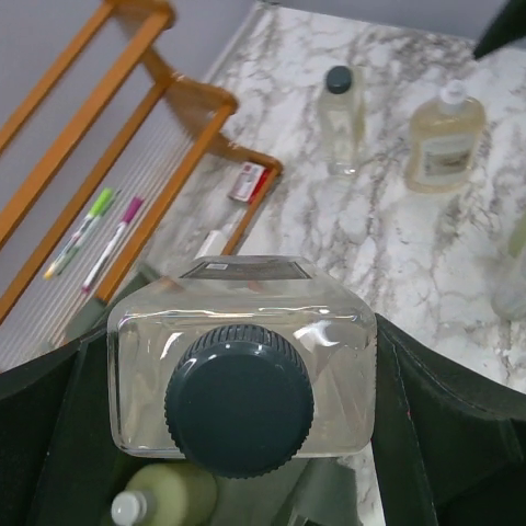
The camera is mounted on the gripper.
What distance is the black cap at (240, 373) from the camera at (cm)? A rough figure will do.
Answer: Its depth is about 10 cm.
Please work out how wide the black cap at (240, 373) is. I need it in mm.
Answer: roughly 34 mm
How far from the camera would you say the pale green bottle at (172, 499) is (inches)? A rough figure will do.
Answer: About 18 in from the camera.
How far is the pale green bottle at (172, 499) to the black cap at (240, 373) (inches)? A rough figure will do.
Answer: Estimated: 17 in.
